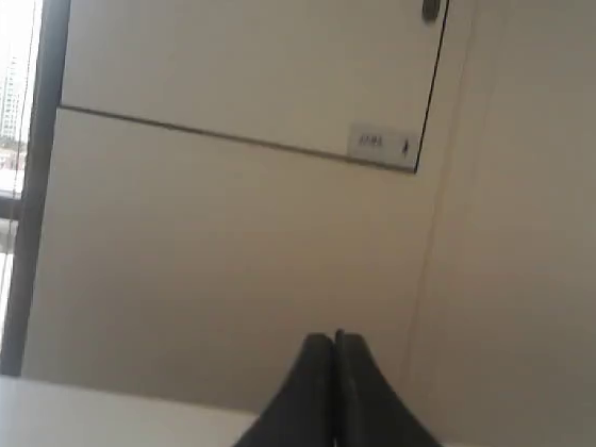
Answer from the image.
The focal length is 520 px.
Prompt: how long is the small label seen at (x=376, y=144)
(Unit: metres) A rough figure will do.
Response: 0.11 metres

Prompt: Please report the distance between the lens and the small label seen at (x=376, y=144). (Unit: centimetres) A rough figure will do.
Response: 80 centimetres

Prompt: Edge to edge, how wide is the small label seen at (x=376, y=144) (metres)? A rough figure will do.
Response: 0.05 metres

